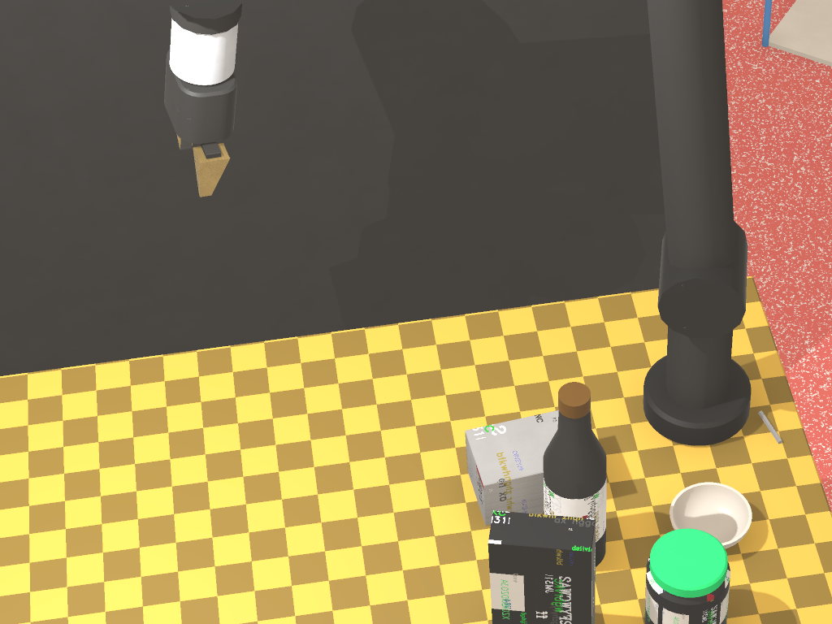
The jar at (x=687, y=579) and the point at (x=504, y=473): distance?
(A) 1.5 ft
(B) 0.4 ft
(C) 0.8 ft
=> (C)
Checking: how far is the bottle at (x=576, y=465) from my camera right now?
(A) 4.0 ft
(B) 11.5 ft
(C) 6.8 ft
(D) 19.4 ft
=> (C)
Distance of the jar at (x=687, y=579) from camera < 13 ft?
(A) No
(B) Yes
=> (B)
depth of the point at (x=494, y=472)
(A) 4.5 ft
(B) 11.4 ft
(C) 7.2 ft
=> (C)
